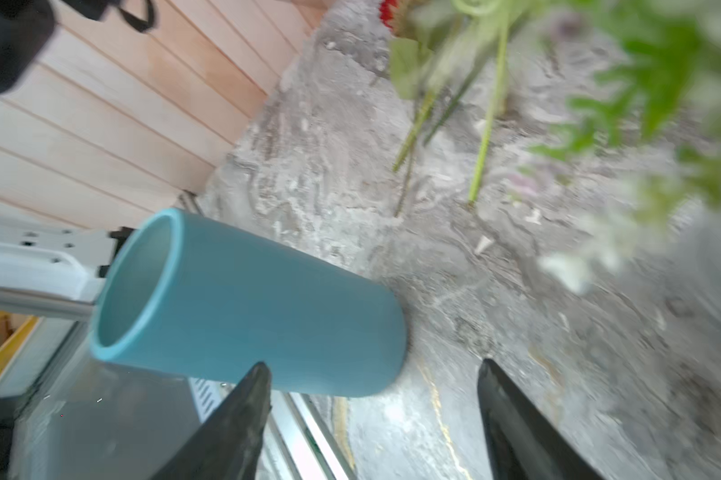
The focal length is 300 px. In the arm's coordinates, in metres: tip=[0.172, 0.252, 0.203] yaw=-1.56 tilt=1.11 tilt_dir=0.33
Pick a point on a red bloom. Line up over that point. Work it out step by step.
Red bloom: pixel (400, 2)
Going straight down, the gripper lands at: (496, 389)
Gap right in the picture ≈ -0.017 m
Gap up in the picture ≈ 0.417 m
Picture right, in the arm's axes = (cos(yaw), sin(yaw)) = (cos(-1.56), sin(-1.56)) = (0.011, -1.000)
Picture up, in the arm's axes = (-sin(yaw), cos(yaw)) = (1.000, 0.011)
Move = gap right × picture right + gap up × picture up = -0.017 × (0.011, -1.000) + 0.417 × (1.000, 0.011) = (0.417, 0.022) m
Target = tip + move = (0.172, 0.252) + (0.417, 0.022) = (0.589, 0.274) m
Distance to move = √(0.417² + 0.022²) = 0.418 m
Already lined up (within 0.02 m)? 0.418 ≥ 0.02, so no
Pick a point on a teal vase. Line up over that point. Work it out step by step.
Teal vase: pixel (249, 301)
Going straight down, the gripper lands at: (496, 389)
Gap right in the picture ≈ -0.080 m
Gap up in the picture ≈ 0.036 m
Picture right, in the arm's axes = (cos(yaw), sin(yaw)) = (cos(-1.56), sin(-1.56)) = (0.011, -1.000)
Picture up, in the arm's axes = (-sin(yaw), cos(yaw)) = (1.000, 0.011)
Move = gap right × picture right + gap up × picture up = -0.080 × (0.011, -1.000) + 0.036 × (1.000, 0.011) = (0.035, 0.080) m
Target = tip + move = (0.172, 0.252) + (0.035, 0.080) = (0.207, 0.332) m
Distance to move = √(0.035² + 0.080²) = 0.087 m
Already lined up (within 0.02 m)? 0.087 ≥ 0.02, so no
